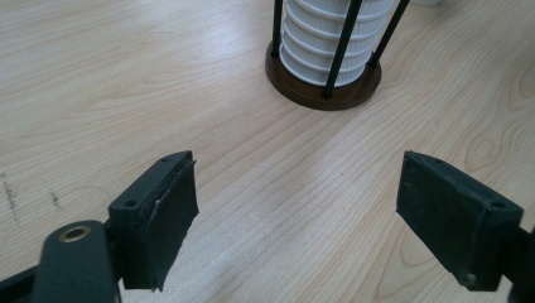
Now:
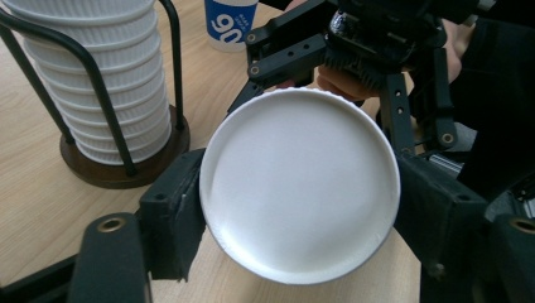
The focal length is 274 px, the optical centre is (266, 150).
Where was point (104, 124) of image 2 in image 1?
[331, 35]
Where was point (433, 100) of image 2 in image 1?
out of view
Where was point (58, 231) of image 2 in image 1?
[260, 127]
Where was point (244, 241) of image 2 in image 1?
out of view
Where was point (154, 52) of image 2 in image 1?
out of view
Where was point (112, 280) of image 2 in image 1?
on the gripper
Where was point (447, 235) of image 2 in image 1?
on the gripper
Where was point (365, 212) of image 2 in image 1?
out of view
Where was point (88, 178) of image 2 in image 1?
[288, 90]
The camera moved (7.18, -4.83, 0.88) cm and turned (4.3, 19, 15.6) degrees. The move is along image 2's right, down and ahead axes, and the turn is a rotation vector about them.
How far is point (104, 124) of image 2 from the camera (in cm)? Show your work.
In image 1: (331, 35)
Lens distortion: small
With the camera's turn undone = (331, 35) rotated by (-4.3, -19, -15.6) degrees = (210, 58)
Shift in x = 210 − 104 = 106 px
Pixels from centre = 210 − 266 = -56 px
Depth = (focal length × move right − pixels from centre × move ahead) / shift = (274 × 7.18 − (-56) × 0.88) / 106 = (1967.32 − (-49.28)) / 106 = 2016.6 / 106 = 19.0 cm
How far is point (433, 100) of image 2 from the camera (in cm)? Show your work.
In image 1: out of view, so can't triangulate
Depth ≈ 14.2 cm
